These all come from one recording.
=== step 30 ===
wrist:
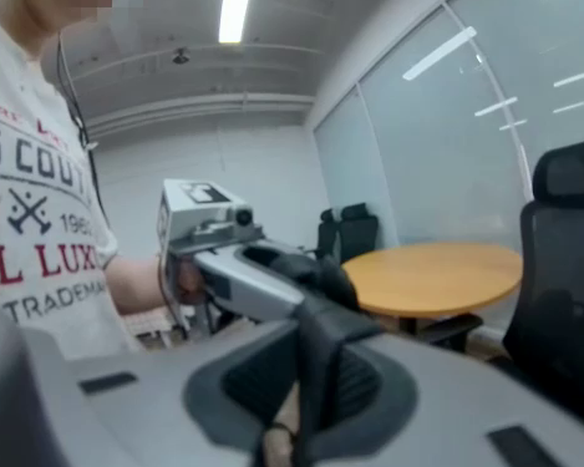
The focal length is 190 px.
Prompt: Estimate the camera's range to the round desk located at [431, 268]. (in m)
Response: The depth of the round desk located at [431, 268] is 0.74 m.

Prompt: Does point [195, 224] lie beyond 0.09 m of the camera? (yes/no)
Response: yes

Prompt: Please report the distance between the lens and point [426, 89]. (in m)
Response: From the look of it, point [426, 89] is 0.95 m from the camera.

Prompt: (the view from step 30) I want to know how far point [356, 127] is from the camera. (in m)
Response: Point [356, 127] sits 1.74 m from the camera.

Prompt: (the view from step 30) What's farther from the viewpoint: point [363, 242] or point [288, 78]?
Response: Comparing how far point [363, 242] and point [288, 78] are from the camera, the farther is point [288, 78].

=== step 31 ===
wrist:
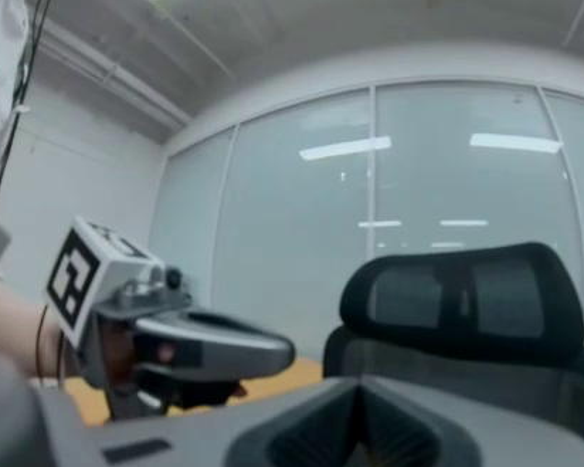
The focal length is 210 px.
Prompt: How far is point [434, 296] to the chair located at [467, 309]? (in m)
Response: Point [434, 296] and the chair located at [467, 309] are 0.06 m apart.

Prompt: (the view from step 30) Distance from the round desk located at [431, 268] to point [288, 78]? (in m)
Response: From point [288, 78] to the round desk located at [431, 268] it is 3.29 m.

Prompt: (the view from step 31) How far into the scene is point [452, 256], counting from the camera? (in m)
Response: The camera is separated from point [452, 256] by 0.28 m.

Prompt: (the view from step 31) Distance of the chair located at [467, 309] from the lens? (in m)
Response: From the lens, the chair located at [467, 309] is about 0.22 m away.

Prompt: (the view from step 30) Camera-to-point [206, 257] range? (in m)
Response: Point [206, 257] has a depth from the camera of 0.14 m.

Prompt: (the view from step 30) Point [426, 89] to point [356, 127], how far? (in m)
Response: The vector from point [426, 89] to point [356, 127] has a length of 0.84 m.

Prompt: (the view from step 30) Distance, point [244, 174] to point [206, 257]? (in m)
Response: In the real scene, point [244, 174] and point [206, 257] are separated by 2.51 m, point to point.

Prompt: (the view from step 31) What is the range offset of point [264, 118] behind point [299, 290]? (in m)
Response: The depth of point [264, 118] exceeds that of point [299, 290] by 0.57 m.

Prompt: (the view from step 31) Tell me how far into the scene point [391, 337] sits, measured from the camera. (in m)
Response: Point [391, 337] has a depth from the camera of 0.29 m.

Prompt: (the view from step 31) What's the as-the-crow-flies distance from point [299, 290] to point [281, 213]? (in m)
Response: Between point [299, 290] and point [281, 213], the distance is 0.47 m.

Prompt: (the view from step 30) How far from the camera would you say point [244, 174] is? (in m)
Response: Point [244, 174] lies at roughly 2.45 m from the camera.

